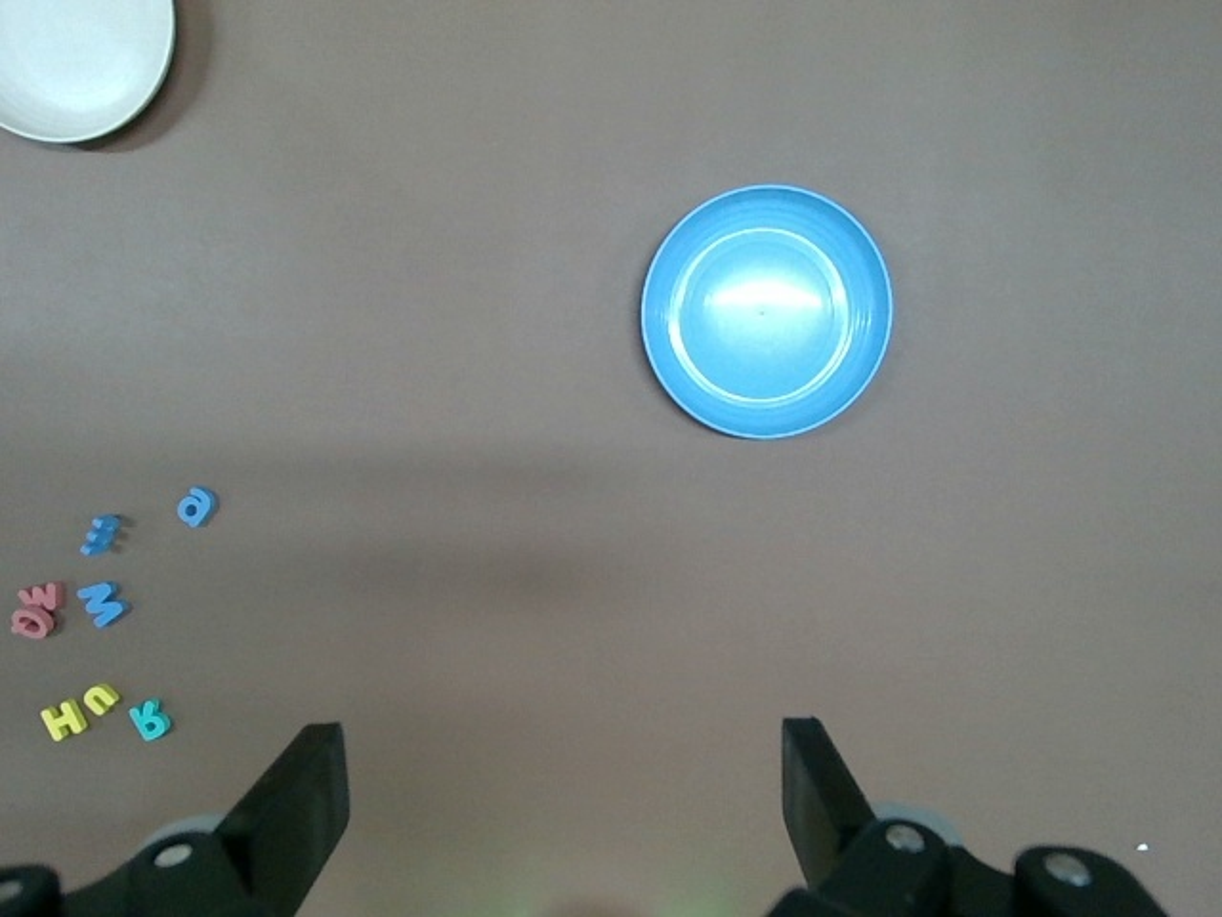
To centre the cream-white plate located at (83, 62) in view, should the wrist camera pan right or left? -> left
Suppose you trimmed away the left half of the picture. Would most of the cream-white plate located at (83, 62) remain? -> no
